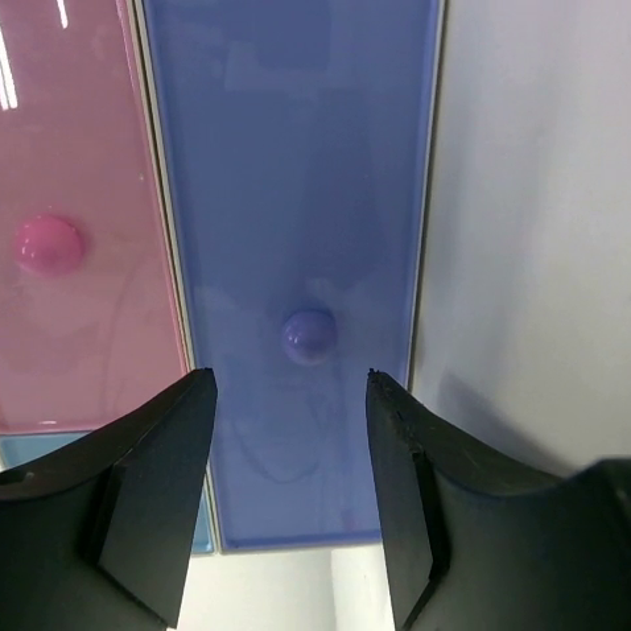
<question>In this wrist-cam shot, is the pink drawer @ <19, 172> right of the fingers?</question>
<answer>No.</answer>
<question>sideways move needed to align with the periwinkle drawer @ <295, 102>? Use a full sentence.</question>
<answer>The side offset from the fingertips to the periwinkle drawer @ <295, 102> works out to 3 mm to the right.</answer>
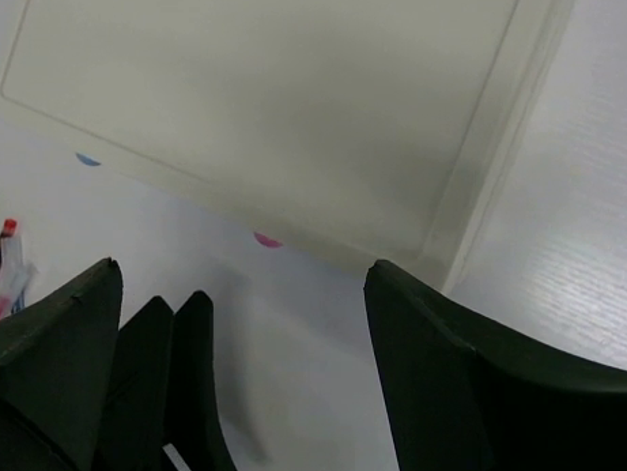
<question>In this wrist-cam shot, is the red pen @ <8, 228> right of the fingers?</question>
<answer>No.</answer>
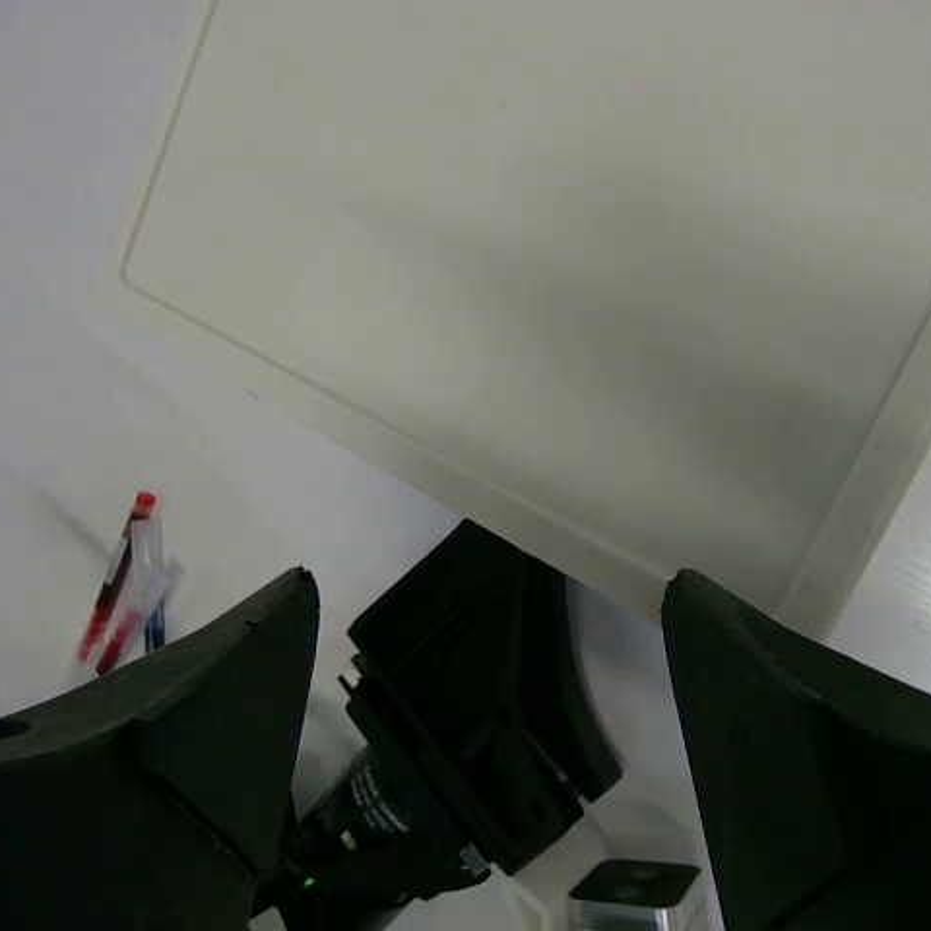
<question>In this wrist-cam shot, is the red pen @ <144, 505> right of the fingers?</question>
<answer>No.</answer>
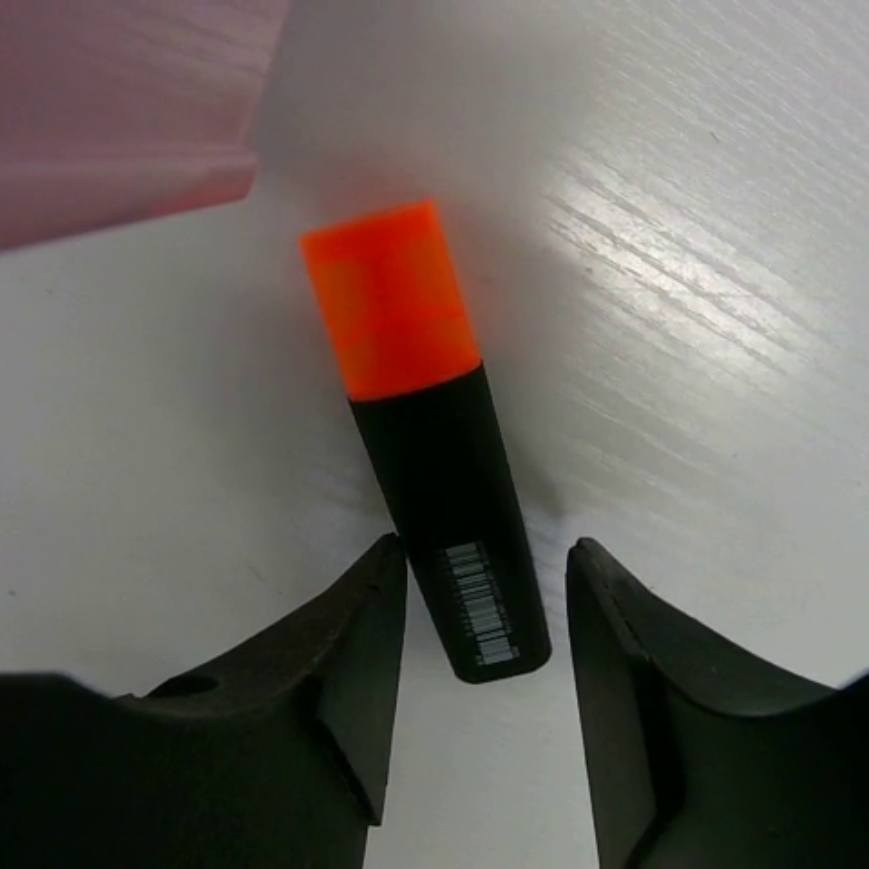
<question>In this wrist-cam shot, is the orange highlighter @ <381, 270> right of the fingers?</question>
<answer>No.</answer>
